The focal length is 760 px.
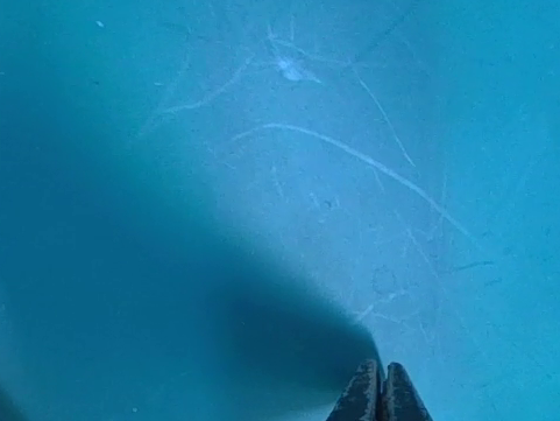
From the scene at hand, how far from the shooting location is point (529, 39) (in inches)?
5.51

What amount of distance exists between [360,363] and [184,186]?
0.165ft

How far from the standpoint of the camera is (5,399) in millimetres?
127

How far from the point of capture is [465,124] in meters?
0.140

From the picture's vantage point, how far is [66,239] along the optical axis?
0.123m

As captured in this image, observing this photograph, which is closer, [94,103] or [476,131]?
[94,103]

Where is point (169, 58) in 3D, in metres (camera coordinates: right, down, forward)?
(-0.016, -0.023, 0.121)

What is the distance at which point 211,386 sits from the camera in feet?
0.454

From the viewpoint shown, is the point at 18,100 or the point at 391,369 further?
the point at 391,369

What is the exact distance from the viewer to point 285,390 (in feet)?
0.472

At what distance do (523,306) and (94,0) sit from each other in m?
0.102

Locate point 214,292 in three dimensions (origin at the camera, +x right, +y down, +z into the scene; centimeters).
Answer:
(-1.1, 1.4, 13.4)

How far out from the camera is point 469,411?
0.160 metres

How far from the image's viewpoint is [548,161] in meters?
0.149

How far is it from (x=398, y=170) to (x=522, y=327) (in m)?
0.049

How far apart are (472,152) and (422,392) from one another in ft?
0.168

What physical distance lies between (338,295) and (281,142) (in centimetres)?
3.2

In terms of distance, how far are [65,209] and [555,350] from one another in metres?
0.109

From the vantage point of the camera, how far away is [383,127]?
136 millimetres

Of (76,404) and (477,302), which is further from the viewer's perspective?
(477,302)

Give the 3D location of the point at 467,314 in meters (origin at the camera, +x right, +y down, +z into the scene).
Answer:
(0.039, 0.022, 0.153)
